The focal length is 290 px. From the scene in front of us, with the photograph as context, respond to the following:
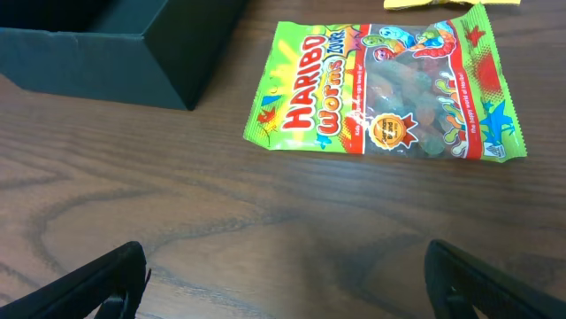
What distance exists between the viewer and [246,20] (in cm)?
31.4

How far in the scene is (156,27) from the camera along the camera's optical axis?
0.649 ft

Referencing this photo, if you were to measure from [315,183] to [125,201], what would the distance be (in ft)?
0.479

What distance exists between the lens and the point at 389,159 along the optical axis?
20.8 centimetres

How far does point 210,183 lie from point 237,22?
0.637 feet

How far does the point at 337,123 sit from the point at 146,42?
144mm

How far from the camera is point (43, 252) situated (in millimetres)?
208

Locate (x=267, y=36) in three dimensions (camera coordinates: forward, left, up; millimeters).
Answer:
(295, 13, 125)

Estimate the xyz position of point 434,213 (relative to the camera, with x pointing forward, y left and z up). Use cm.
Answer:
(18.4, -10.0, -3.6)

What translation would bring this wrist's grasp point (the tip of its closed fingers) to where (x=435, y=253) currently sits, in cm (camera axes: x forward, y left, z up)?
(-0.8, -4.8, 0.6)

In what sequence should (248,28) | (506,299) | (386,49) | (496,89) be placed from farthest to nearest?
(248,28)
(386,49)
(496,89)
(506,299)

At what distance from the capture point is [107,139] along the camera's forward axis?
0.834 feet

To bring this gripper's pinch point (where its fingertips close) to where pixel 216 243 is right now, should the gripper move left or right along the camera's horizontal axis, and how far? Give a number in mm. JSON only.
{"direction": "left", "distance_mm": 43}

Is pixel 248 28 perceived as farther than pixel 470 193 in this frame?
Yes

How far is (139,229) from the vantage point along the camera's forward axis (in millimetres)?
207

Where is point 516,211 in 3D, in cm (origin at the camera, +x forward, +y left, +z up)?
(17.8, -14.8, -3.3)

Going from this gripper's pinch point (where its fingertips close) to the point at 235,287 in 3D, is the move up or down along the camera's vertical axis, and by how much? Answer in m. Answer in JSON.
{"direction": "down", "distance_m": 0.046}

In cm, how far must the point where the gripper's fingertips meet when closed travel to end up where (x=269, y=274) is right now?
9.3

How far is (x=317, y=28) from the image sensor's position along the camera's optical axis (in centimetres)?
27.1

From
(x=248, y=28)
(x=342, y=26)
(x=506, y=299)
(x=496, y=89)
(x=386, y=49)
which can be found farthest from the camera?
(x=248, y=28)

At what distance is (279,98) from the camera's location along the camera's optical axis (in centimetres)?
23.8

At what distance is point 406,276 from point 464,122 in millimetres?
114

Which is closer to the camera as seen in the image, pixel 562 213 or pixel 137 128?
pixel 562 213

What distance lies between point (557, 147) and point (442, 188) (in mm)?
86

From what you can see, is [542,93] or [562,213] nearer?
[562,213]

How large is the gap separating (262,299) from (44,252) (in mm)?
165

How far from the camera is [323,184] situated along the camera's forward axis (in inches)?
8.07
